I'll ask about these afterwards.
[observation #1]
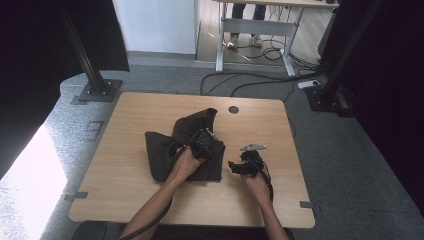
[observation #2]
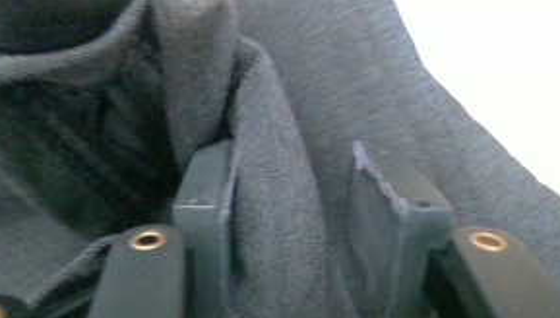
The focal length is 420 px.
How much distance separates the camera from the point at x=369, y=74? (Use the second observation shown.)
12.3 cm.
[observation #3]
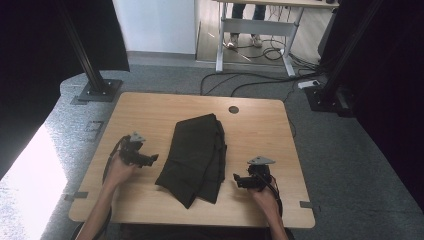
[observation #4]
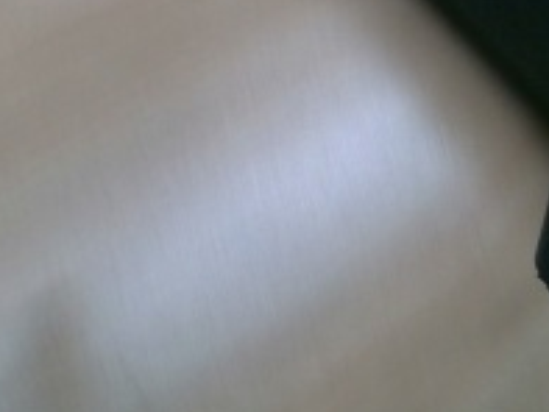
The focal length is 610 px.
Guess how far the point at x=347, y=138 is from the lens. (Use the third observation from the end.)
12.1 cm.
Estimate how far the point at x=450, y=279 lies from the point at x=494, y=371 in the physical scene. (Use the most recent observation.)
2.0 cm.
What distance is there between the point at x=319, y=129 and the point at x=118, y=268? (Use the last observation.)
5.8 cm.
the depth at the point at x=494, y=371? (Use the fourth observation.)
13.2 cm.
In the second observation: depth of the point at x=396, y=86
12.5 cm.
